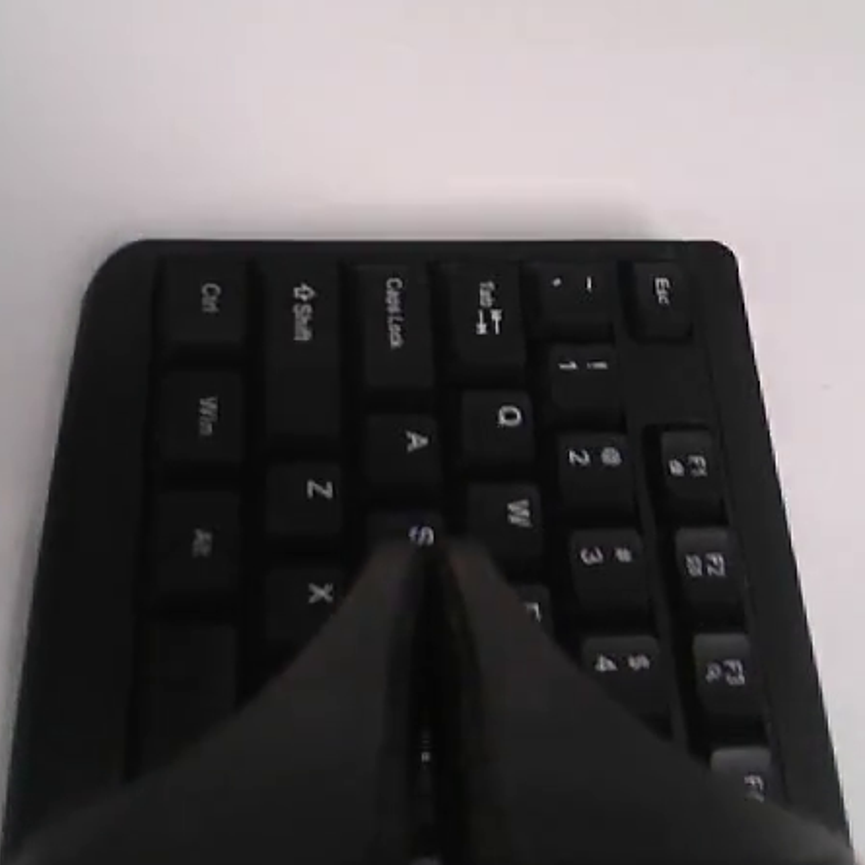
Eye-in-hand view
the keyboard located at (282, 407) horizontal offset from tool tip: Left 3 cm
fingertip plane to the keyboard: 7 cm
